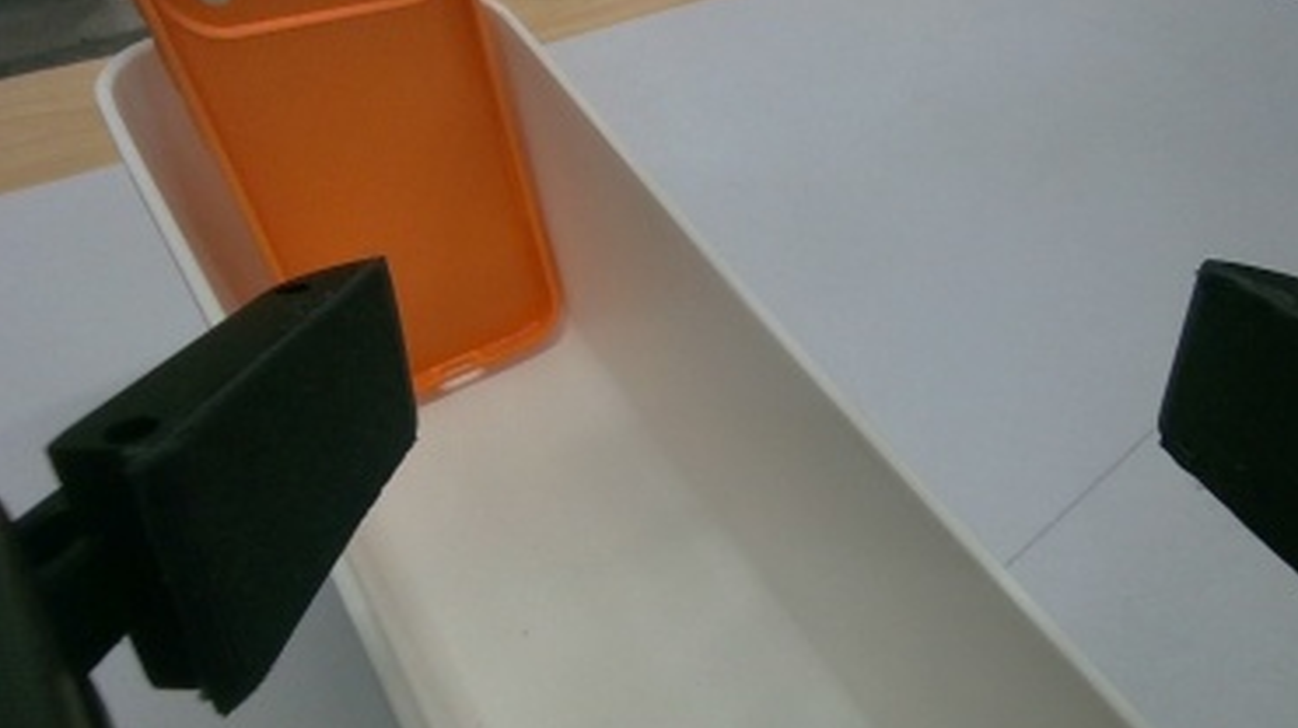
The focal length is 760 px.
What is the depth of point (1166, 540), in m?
0.254
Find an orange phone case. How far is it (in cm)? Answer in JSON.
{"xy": [348, 141], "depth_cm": 20.4}
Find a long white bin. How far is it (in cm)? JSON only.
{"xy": [767, 439], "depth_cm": 18.1}
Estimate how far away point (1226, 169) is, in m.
0.386
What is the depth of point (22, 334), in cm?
23.1
